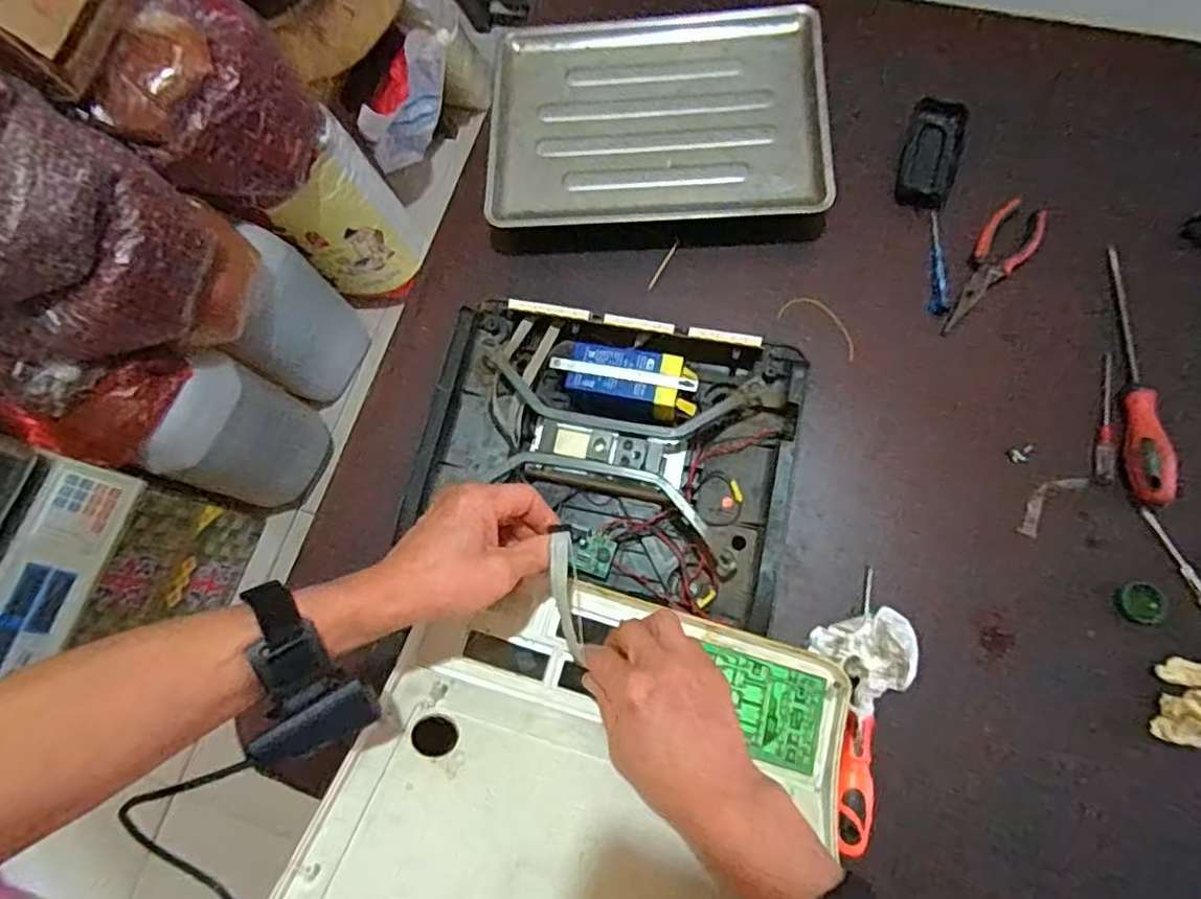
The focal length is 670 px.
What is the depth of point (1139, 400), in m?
0.571
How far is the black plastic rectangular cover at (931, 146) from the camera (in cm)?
67.7
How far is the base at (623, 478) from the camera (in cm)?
59.4
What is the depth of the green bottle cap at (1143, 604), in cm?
54.6
